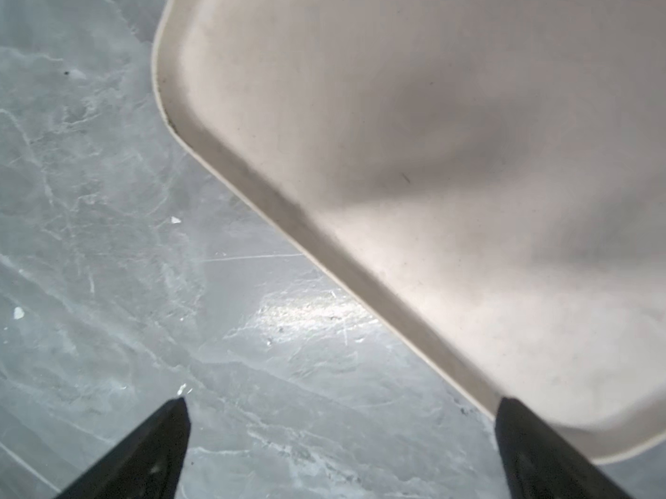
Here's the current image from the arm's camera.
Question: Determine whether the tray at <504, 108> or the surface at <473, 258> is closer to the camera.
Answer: The tray at <504, 108>

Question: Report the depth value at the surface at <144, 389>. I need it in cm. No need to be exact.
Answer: 24cm

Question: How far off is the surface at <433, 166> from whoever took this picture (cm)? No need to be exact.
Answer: 14cm

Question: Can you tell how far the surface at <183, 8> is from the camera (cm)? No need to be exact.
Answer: 14cm

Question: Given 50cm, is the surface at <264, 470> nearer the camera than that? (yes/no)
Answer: Yes

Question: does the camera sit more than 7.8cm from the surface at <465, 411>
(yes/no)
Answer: Yes

